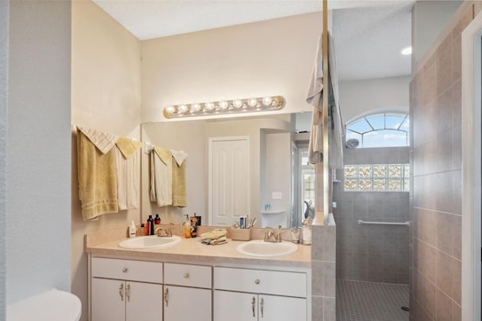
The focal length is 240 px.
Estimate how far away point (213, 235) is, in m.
2.096
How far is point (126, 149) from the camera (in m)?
2.176
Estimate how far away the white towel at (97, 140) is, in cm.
193.5
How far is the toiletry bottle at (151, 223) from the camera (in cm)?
237.9
